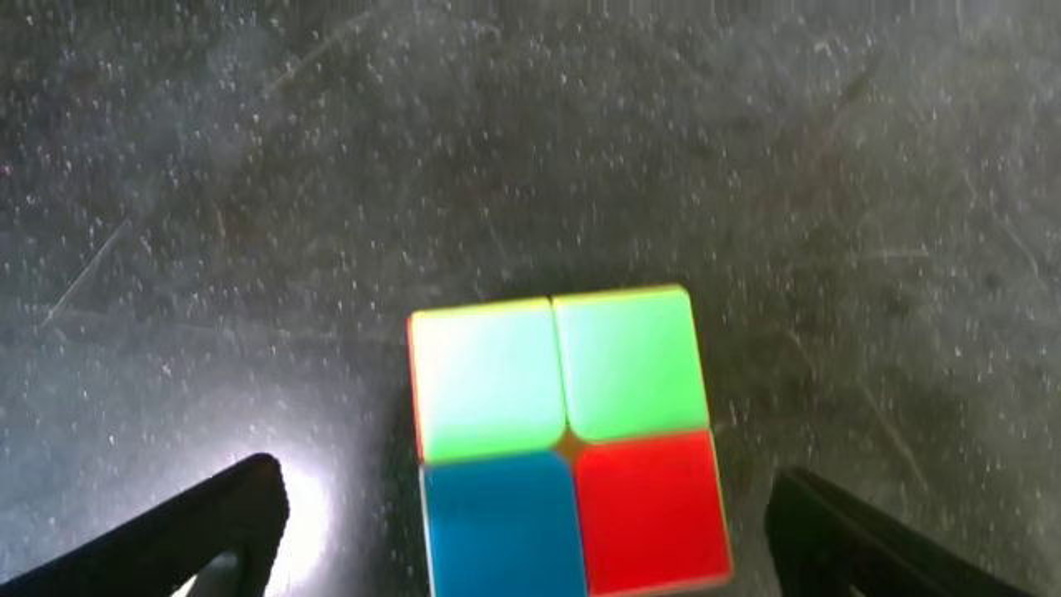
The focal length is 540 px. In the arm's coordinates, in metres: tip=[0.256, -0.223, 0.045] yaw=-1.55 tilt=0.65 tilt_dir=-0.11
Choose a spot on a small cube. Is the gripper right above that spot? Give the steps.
Small cube: pixel (564, 440)
Going straight down, the gripper lands at: (529, 470)
Error right in the picture: about 0.004 m
Error up in the picture: about 0.007 m
Picture right, in the arm's axes = (cos(yaw), sin(yaw)) = (cos(-1.55), sin(-1.55)) = (0.021, -1.000)
Picture up, in the arm's axes = (-sin(yaw), cos(yaw)) = (1.000, 0.021)
Move = error right * picture right + error up * picture up = 0.004 * (0.021, -1.000) + 0.007 * (1.000, 0.021) = (0.007, -0.004) m
New position = tip + move = (0.256, -0.223) + (0.007, -0.004) = (0.263, -0.227) m
Distance to move = sqrt(0.007^2 + (-0.004)^2) = 0.008 m
Lined up (within 0.02 m)? 0.008 < 0.02, so yes
